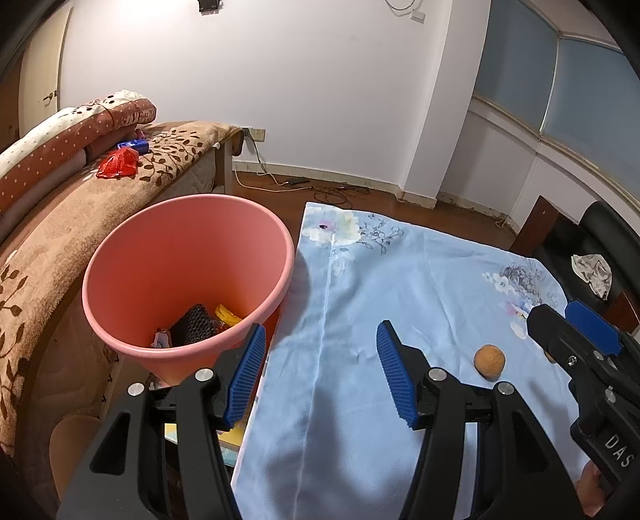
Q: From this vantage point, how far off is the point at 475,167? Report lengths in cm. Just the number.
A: 160.7
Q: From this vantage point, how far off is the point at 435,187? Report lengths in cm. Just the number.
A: 154.8
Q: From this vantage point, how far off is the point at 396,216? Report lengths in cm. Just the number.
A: 145.2
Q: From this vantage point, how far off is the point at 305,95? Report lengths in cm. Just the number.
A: 126.6
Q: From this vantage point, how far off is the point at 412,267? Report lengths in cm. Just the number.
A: 30.1
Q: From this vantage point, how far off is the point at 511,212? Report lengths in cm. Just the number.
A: 183.6
